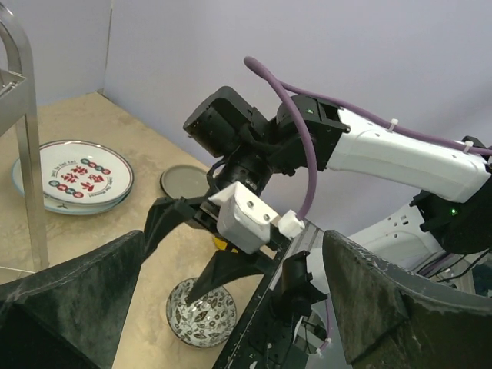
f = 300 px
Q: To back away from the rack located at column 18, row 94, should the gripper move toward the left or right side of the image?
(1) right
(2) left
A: (1) right
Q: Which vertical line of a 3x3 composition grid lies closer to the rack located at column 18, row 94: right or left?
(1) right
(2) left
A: (2) left
